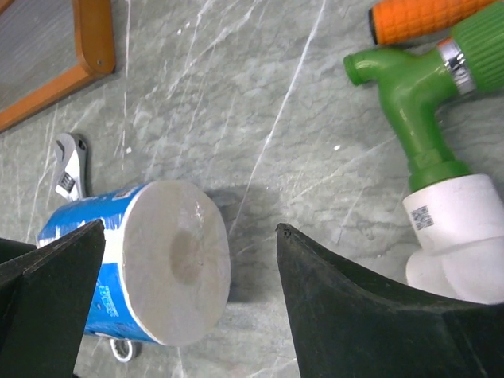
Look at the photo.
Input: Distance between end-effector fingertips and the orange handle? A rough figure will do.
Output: 164 mm
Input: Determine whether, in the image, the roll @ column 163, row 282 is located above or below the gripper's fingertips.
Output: Below
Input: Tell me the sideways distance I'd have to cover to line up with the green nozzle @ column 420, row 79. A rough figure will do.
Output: Right: 120 mm
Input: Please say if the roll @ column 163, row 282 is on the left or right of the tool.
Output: Left
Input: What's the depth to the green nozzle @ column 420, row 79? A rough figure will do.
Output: 178 mm
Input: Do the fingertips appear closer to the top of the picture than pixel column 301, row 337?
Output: Yes
